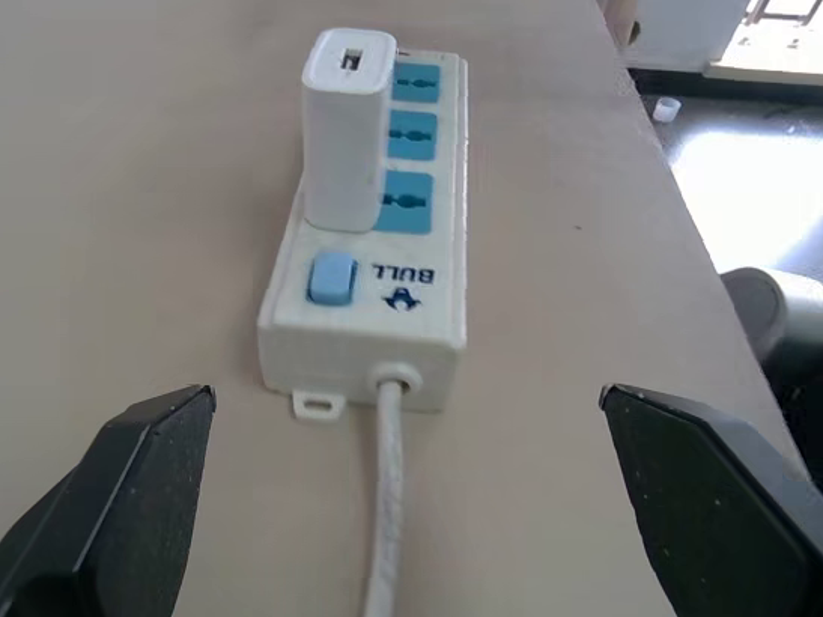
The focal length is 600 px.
Operator: When the power strip is moved to the small white boxy charger, is the motion up or down in the image?
a. up
b. down
Robot: a.
Operator: In the image, should the blue switch move up or down to reach the small white boxy charger?
a. down
b. up
Robot: b.
